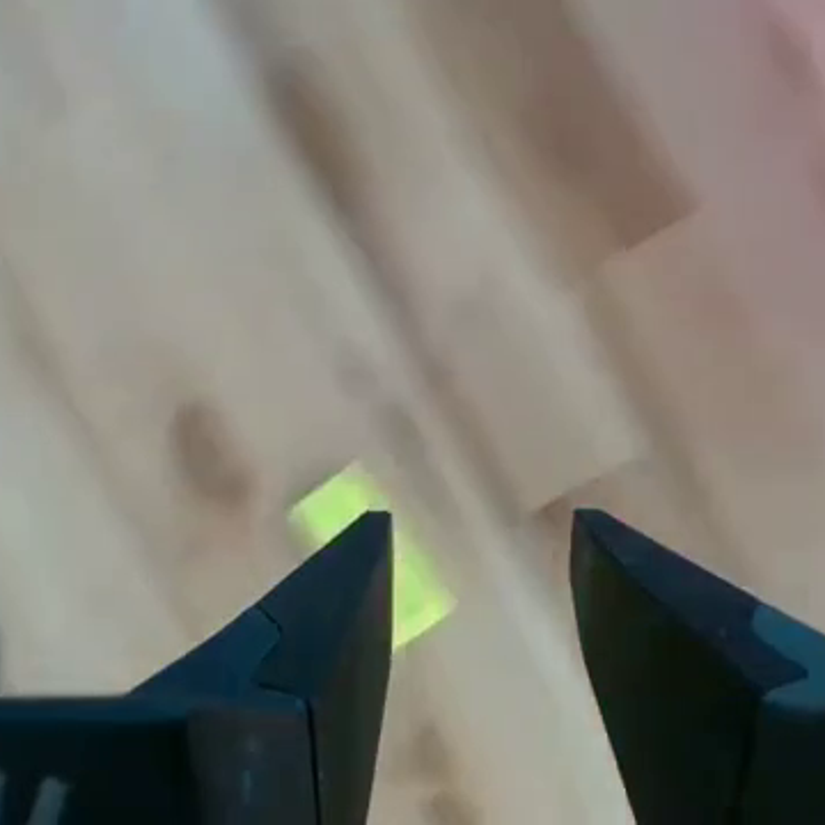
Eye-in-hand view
the small yellow eraser block at x=347, y=496 left or right of hand - Left.
tool tip to the small yellow eraser block at x=347, y=496 along axis - 8.6 centimetres.
